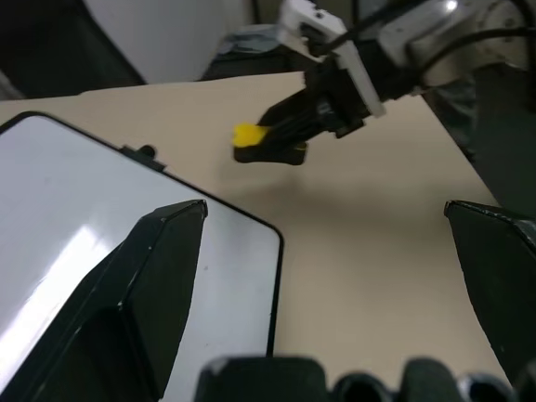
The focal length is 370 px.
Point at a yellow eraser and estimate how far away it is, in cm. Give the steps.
Pixel: (248, 135)
Opposite edges: (234, 136), (264, 136)
Span in pixels = 264 - 234 = 30 px
True span ≈ 2.7 cm
Depth = focal length · true span / span in pixels = 370 · 2.7 / 30 = 33.3 cm
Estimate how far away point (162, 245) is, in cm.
7.2
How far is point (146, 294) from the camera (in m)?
0.065
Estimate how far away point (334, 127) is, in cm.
29.4
